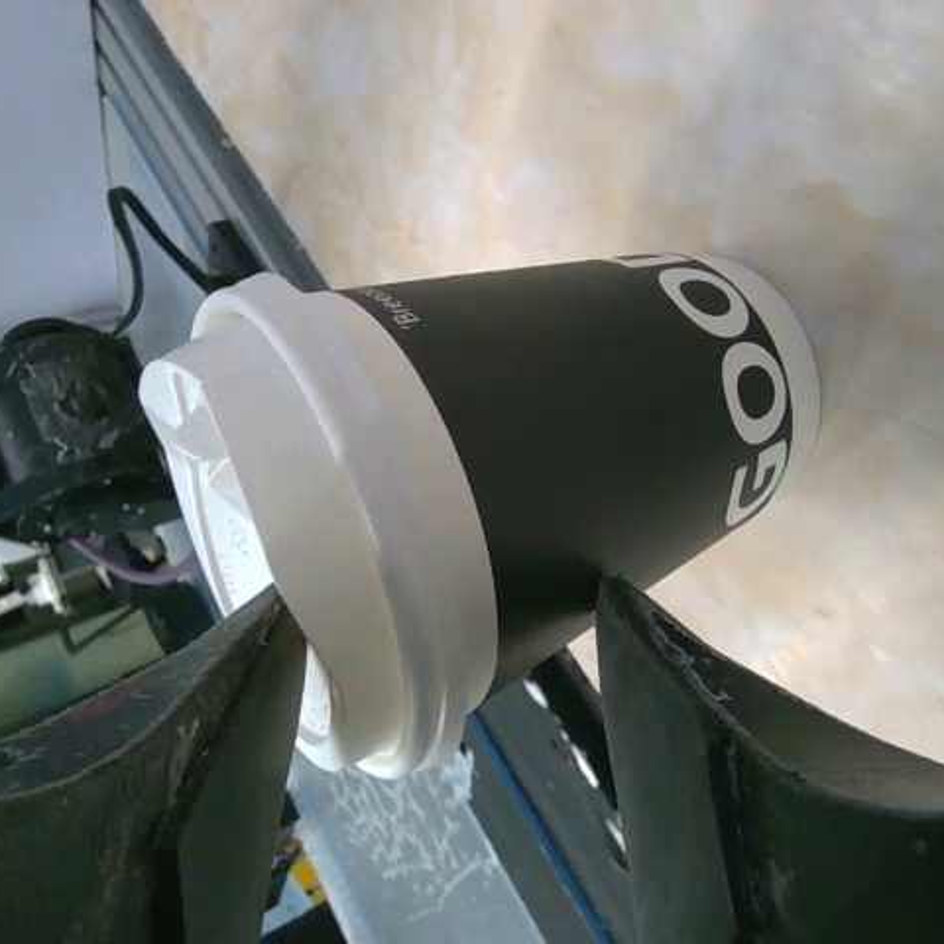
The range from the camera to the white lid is 0.115m.
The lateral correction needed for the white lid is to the left.
